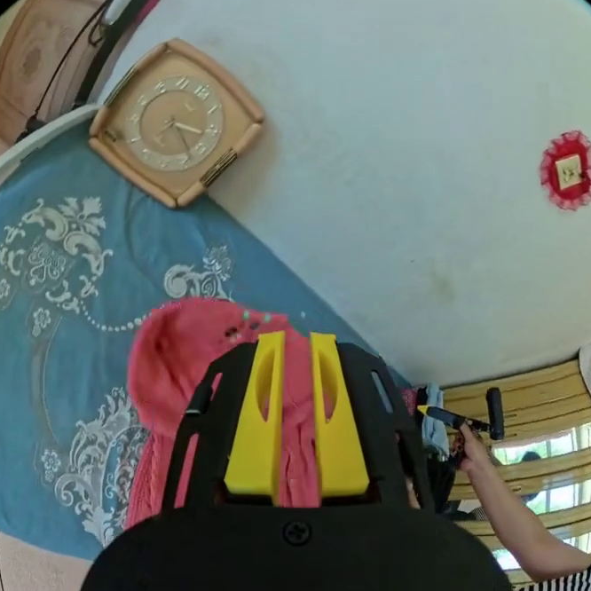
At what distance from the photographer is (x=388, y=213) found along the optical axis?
2.349ft

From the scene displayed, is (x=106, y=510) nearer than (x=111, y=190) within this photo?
Yes

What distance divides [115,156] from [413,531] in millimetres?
753

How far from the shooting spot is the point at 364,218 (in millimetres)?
743

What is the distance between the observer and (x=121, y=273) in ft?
1.470

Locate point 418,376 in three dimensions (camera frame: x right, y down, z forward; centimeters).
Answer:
(85.9, 53.2, 153.4)

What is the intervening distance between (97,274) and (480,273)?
1158mm

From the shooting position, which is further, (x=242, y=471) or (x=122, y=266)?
(x=122, y=266)

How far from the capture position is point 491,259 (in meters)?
0.744

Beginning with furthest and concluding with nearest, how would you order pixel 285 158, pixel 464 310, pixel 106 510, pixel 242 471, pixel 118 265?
pixel 464 310, pixel 285 158, pixel 118 265, pixel 106 510, pixel 242 471

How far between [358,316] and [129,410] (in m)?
0.956

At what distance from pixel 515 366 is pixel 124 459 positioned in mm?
2037

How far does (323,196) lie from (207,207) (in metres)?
0.335

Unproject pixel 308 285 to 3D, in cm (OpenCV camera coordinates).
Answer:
(5.1, -4.1, 98.3)

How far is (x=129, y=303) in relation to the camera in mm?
444

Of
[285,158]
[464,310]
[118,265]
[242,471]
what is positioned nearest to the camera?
[242,471]

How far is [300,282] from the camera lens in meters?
0.923

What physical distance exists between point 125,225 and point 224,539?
24.30 inches

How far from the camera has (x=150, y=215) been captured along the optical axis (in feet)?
1.768

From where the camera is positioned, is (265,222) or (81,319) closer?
(81,319)

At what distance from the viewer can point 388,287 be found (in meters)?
0.945

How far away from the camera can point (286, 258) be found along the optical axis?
901 mm

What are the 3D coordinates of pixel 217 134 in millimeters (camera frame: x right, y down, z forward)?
(-192, -417, 557)
